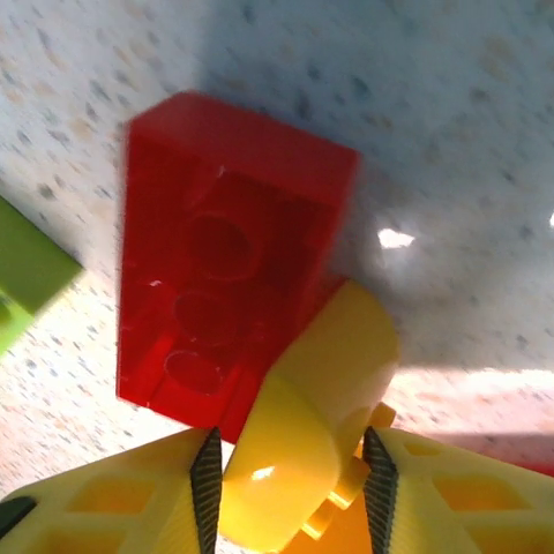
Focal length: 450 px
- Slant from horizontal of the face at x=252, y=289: 2 degrees
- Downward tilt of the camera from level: 51 degrees
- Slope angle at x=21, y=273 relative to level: 90 degrees
